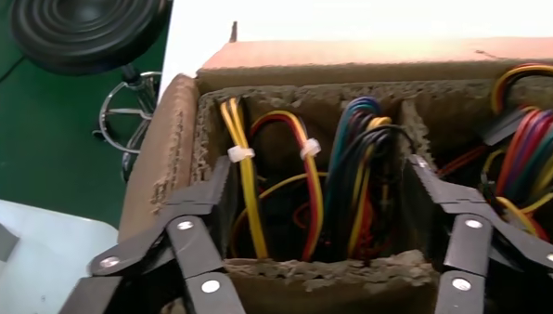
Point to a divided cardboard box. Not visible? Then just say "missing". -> [333, 288]
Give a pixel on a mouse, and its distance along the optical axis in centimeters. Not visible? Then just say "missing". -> missing
